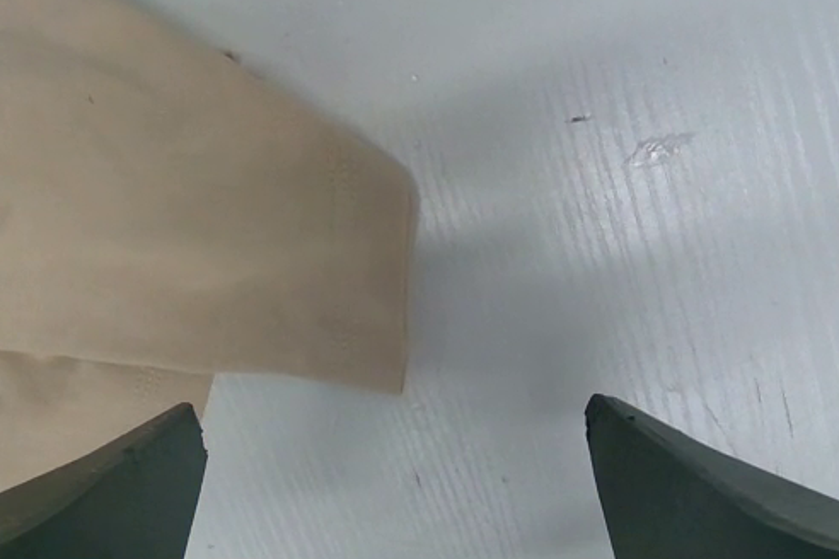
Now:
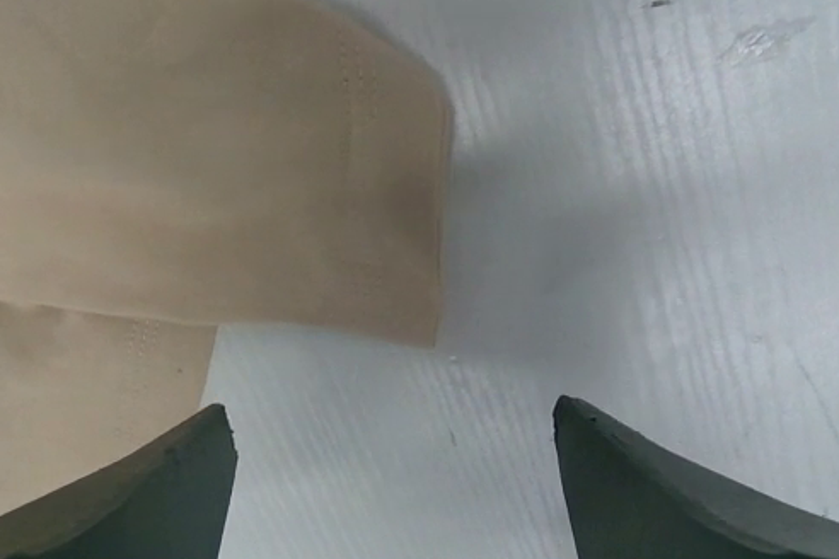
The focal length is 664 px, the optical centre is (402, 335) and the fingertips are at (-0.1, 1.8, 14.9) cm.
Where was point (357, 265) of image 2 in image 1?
[337, 323]
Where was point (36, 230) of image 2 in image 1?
[62, 290]
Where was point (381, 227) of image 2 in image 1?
[357, 291]
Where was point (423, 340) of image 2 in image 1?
[392, 387]
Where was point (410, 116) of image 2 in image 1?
[383, 201]
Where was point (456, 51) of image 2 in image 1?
[421, 152]
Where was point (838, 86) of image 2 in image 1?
[717, 184]
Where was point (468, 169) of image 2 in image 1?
[430, 246]
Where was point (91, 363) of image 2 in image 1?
[99, 409]
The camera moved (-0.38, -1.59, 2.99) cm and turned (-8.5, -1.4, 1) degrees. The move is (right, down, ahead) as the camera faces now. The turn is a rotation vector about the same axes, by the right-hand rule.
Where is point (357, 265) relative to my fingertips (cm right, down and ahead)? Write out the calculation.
In image 1: (337, 323)
Lens distortion: small
Without the rotation = (337, 323) rotated by (8.5, 1.4, -1) degrees = (352, 225)
Parallax in y = 225 − 265 = -40 px
Pixels from centre = 225 − 335 = -110 px
Depth = (focal length × move down − pixels from centre × move ahead) ÷ parallax = (664 × (-1.59) − (-110) × 2.99) ÷ (-40) = (-1055.76 − (-328.9)) ÷ (-40) = -726.86 ÷ (-40) = 18.2 cm
Right of the camera = (x − centre x) × depth ÷ focal length = (357 − 402) × 18.2 ÷ 664 = -1.2 cm
Down from the camera = (y − centre y) × depth ÷ focal length = (265 − 335) × 18.2 ÷ 664 = -1.9 cm
From the fingertips = (right, down, depth) − fingertips = (-1.2, -1.9, 18.2) − (-0.1, 1.8, 14.9) = (-1.1, -3.7, 3.3) cm
Is that point where the fingertips would close? no
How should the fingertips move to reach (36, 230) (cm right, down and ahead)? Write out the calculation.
In image 1: (62, 290)
Lens distortion: small
Without the rotation = (62, 290) rotated by (8.5, 1.4, -1) degrees = (74, 196)
Parallax in x = 74 − 36 = 38 px
Pixels from centre = 74 − 402 = -328 px
Depth = (focal length × move right − pixels from centre × move ahead) ÷ parallax = (664 × (-0.38) − (-328) × 2.99) ÷ 38 = (-252.32 − (-980.72)) ÷ 38 = 728.4 ÷ 38 = 19.2 cm
Right of the camera = (x − centre x) × depth ÷ focal length = (36 − 402) × 19.2 ÷ 664 = -10.6 cm
Down from the camera = (y − centre y) × depth ÷ focal length = (230 − 335) × 19.2 ÷ 664 = -3.0 cm
From the fingertips = (right, down, depth) − fingertips = (-10.6, -3.0, 19.2) − (-0.1, 1.8, 14.9) = (-10.5, -4.8, 4.3) cm
Is that point where the fingertips would close? no
